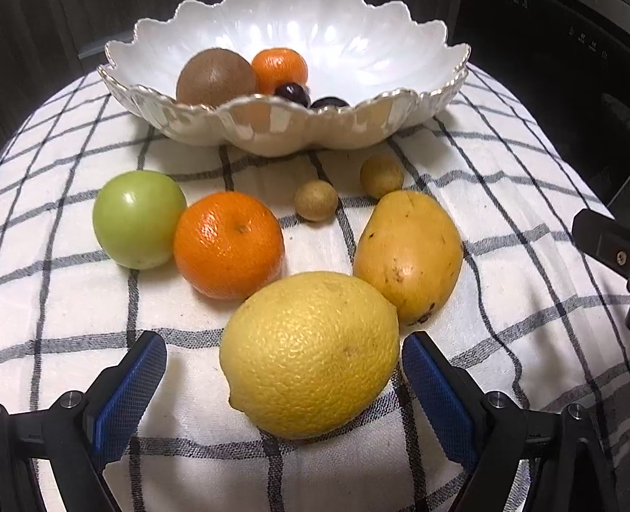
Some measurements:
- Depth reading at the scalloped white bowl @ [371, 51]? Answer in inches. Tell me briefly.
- The scalloped white bowl @ [371, 51] appears at a camera distance of 10.7 in.
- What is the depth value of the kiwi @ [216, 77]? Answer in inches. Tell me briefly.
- The kiwi @ [216, 77] appears at a camera distance of 6.5 in.
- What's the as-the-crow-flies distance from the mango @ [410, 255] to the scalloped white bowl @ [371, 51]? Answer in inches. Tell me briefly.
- Between the mango @ [410, 255] and the scalloped white bowl @ [371, 51], the distance is 10.0 in.
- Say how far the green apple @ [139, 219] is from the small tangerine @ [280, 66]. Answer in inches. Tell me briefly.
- The real-world distance between the green apple @ [139, 219] and the small tangerine @ [280, 66] is approximately 6.1 in.
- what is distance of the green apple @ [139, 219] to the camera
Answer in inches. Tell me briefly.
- Looking through the camera, the green apple @ [139, 219] is about 4.7 in away.
